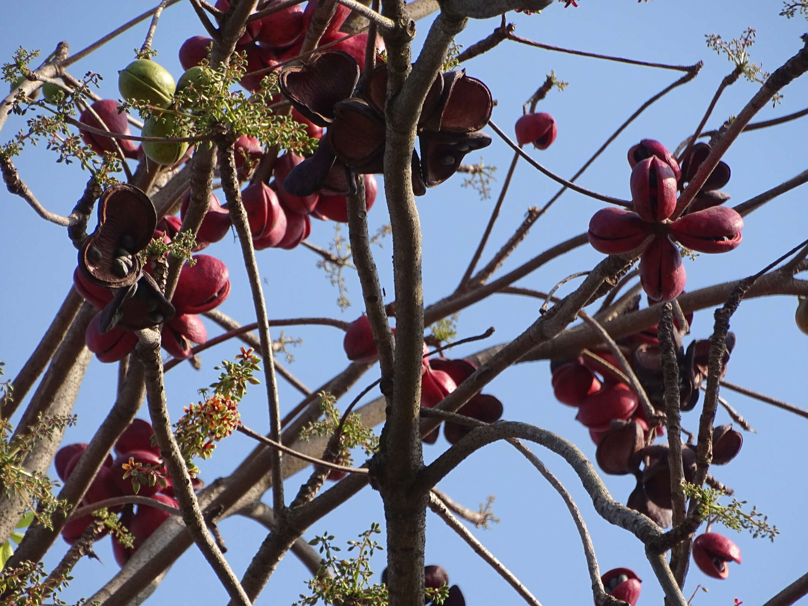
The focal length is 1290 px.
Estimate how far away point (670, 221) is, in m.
1.385
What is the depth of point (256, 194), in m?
1.724
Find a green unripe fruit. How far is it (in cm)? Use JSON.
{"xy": [146, 83], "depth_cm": 151.6}
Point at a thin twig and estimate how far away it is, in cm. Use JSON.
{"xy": [556, 177], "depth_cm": 138.2}
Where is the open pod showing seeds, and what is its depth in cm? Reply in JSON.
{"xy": [118, 238], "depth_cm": 117.7}
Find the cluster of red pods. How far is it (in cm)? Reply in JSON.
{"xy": [667, 216], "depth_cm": 137.8}
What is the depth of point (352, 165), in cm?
124.9
